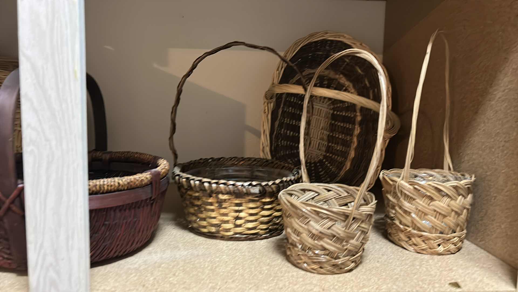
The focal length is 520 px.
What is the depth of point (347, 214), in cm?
73.7
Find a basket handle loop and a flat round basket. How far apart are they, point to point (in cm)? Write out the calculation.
Basket handle loop: pixel (380, 120), depth ≈ 73.6 cm
Flat round basket: pixel (231, 185), depth ≈ 84.3 cm
Offset in the image plane ≈ 23.7 cm
Depth offset = 84.3 − 73.6 = 10.7 cm
Distance = √(offset in the image plane² + depth offset²) = √(23.7² + 10.7²) = 26.0 cm
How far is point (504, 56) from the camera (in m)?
0.811
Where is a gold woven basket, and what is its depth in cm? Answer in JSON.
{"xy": [428, 192], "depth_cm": 80.7}
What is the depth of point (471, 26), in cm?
88.2
